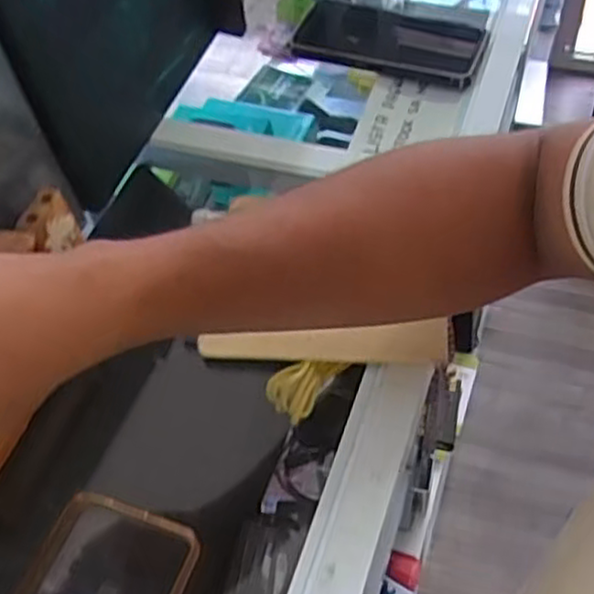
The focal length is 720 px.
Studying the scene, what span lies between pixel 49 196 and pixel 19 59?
83 mm

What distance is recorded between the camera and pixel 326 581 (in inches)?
14.59

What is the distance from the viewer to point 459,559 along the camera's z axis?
136.9cm

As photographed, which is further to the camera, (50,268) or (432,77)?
(432,77)

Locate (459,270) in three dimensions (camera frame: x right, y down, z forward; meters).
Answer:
(0.085, -0.014, 0.372)

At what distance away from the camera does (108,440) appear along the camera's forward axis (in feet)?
2.345

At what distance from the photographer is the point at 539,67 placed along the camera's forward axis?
1.681 metres

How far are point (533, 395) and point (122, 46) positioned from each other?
4.371ft

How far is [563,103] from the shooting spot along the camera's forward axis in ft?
6.619

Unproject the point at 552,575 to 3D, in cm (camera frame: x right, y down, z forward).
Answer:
(12.7, 13.8, 35.0)

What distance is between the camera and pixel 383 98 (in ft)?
1.987

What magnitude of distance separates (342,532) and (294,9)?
85.4 centimetres

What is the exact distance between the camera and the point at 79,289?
0.272m

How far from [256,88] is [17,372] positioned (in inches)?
30.73

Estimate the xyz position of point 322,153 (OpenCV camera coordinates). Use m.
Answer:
(0.021, -0.113, 0.565)

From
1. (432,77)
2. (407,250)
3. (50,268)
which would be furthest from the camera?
(432,77)

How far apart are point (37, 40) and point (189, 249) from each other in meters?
0.222

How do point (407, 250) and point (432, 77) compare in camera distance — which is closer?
point (407, 250)

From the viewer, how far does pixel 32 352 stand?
0.861 feet

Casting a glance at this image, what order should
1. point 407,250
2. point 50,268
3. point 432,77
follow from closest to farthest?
point 50,268, point 407,250, point 432,77

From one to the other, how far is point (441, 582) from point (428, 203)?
117.7cm

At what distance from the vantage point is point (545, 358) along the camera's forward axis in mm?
1630
